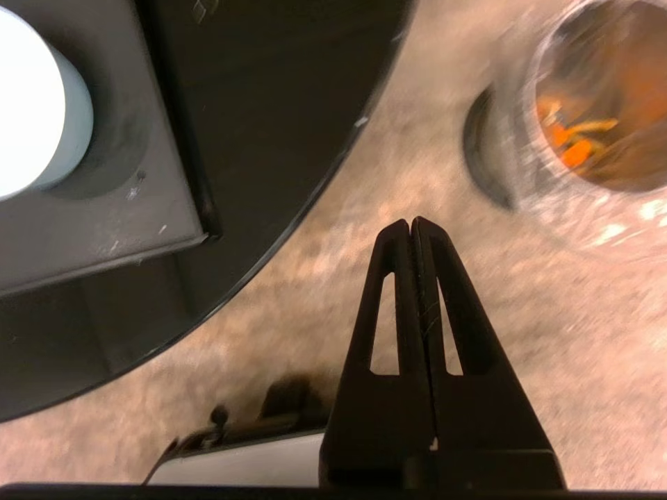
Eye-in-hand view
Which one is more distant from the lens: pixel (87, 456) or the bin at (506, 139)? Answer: pixel (87, 456)
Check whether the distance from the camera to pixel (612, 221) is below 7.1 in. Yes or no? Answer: no
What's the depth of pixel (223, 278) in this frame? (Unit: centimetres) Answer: 35.7 cm
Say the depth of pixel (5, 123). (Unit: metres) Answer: 0.336 m
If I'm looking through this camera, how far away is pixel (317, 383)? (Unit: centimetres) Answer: 79.2 cm
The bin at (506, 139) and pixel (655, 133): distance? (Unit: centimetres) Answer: 19.6 cm
